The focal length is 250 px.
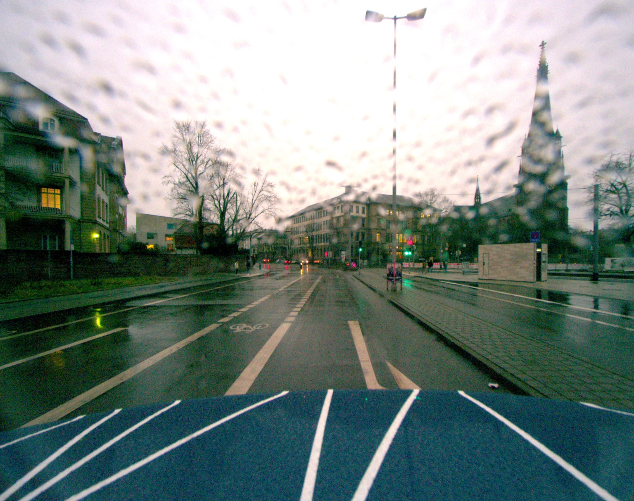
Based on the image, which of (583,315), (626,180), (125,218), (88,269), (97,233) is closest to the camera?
(583,315)

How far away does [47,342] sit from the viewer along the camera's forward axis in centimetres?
604

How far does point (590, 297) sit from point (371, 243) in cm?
6270

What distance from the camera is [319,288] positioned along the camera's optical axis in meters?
15.4

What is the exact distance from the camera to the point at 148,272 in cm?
2566

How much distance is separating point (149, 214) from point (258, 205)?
2360 inches

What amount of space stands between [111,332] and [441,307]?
364 inches

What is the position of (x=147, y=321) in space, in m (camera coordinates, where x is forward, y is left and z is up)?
(7.83, 5.02, -2.14)

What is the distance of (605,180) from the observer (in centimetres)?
4094

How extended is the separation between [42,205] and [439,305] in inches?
1633

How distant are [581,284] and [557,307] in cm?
1175

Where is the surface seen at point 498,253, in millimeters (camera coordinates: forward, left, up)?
(18515, -13886, -246)

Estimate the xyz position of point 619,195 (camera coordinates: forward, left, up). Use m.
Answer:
(40.14, -50.82, 9.27)

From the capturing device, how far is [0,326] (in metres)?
7.29

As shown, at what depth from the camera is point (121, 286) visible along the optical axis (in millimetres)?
15311

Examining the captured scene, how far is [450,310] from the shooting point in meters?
7.93

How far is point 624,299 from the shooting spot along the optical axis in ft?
32.3

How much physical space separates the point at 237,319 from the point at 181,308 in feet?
12.3

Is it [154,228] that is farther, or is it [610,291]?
[154,228]

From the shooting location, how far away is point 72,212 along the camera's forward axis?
30565mm

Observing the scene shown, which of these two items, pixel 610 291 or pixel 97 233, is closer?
pixel 610 291

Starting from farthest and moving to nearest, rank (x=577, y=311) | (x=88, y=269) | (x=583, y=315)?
1. (x=88, y=269)
2. (x=577, y=311)
3. (x=583, y=315)

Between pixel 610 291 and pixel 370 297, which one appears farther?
pixel 610 291
